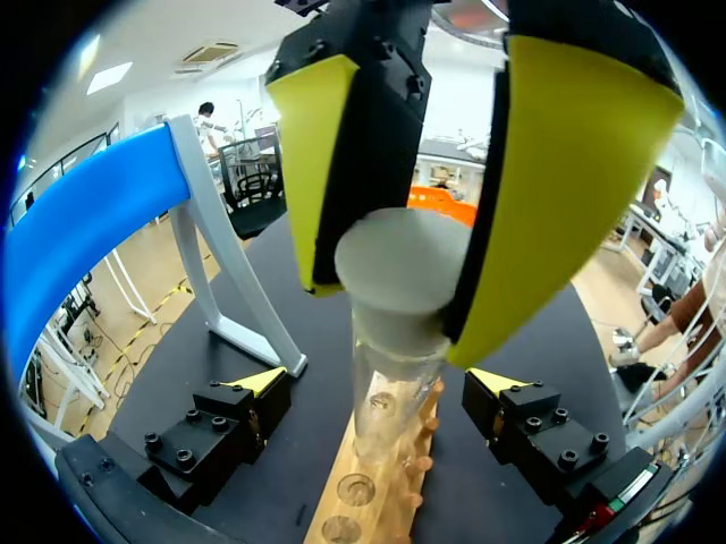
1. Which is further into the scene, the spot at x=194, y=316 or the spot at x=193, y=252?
The spot at x=194, y=316
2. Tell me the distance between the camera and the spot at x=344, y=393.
231mm
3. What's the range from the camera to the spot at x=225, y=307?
318mm
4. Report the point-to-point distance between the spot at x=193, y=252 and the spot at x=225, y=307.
131mm
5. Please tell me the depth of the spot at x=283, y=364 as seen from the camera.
234mm
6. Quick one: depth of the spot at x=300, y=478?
157mm
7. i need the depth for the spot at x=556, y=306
330mm
